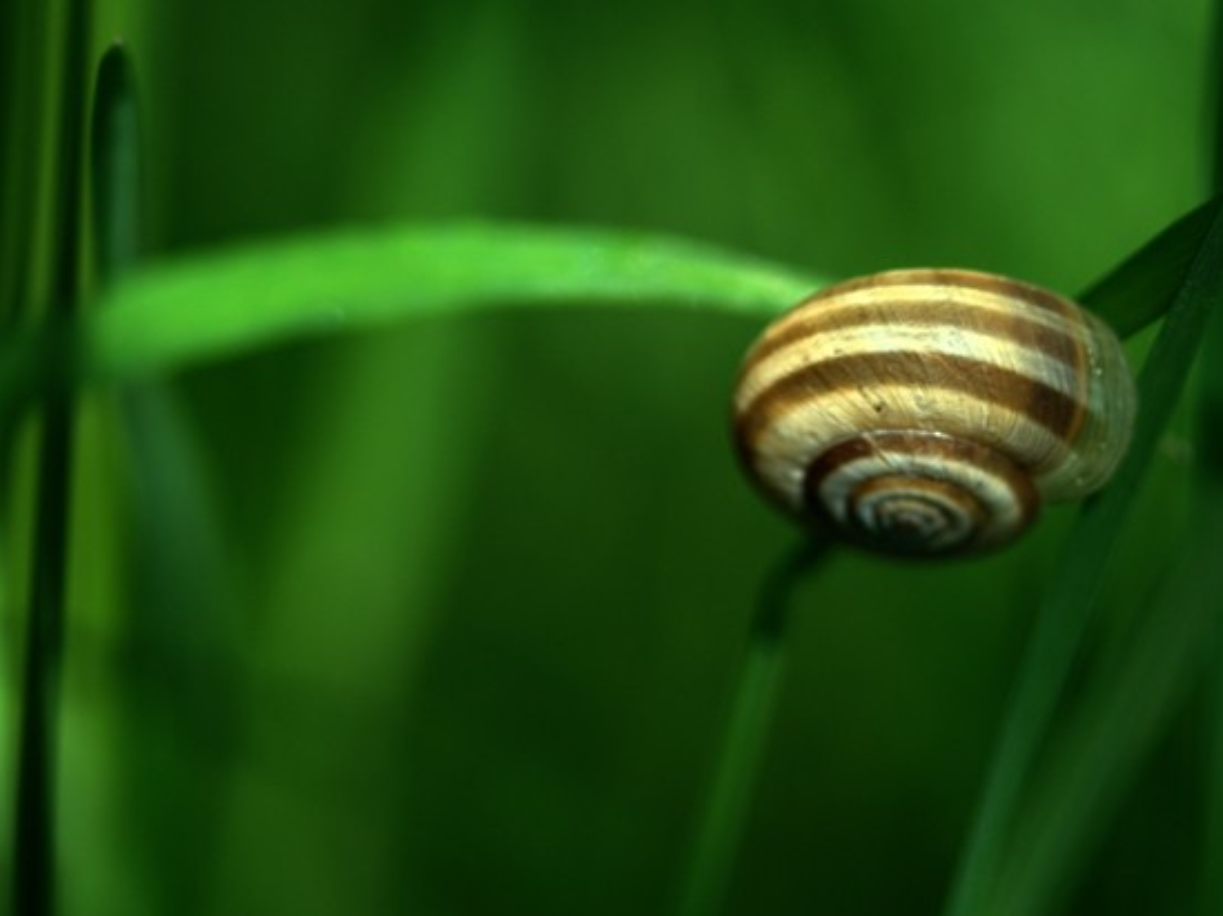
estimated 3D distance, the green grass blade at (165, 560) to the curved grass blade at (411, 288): 1.7 cm
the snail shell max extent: 1.8 cm
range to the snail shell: 11.6 cm
